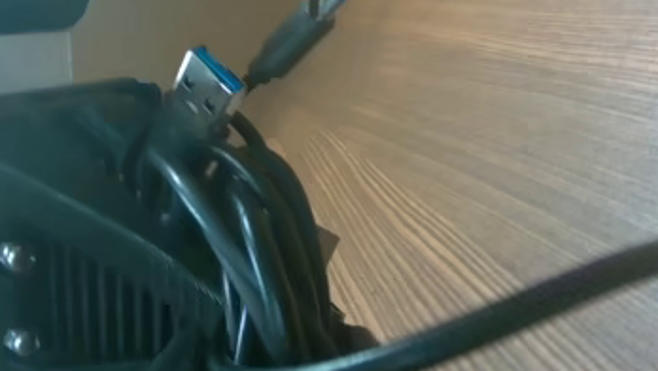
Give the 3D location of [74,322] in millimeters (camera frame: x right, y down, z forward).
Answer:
(-53, 29, 127)

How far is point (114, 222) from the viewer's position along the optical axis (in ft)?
0.38

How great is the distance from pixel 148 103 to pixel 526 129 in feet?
0.95

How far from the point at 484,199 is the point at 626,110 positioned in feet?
0.34

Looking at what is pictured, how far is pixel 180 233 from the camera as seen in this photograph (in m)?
0.12

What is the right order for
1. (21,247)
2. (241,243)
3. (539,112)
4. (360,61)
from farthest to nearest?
(360,61)
(539,112)
(21,247)
(241,243)

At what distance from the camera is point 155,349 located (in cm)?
12.2

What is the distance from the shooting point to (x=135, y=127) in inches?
5.50

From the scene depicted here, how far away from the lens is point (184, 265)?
4.42 inches

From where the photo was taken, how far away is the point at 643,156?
310 millimetres

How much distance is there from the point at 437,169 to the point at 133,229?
36.3 centimetres

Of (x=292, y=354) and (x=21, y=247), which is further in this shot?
(x=21, y=247)

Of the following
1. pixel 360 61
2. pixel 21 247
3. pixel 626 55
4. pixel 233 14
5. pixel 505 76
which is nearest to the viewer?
pixel 21 247

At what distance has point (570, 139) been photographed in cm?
35.6

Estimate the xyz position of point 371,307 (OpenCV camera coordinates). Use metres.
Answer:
(0.030, 0.088, 0.463)

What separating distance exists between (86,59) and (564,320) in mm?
743

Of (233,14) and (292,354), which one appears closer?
(292,354)

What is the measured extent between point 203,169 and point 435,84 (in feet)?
1.37

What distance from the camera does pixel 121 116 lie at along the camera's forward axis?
14.3cm

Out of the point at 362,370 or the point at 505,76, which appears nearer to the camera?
the point at 362,370

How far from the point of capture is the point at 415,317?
0.41 meters

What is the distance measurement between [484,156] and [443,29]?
16.6 centimetres

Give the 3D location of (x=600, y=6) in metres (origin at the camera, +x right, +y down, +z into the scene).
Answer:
(0.164, -0.109, 0.376)
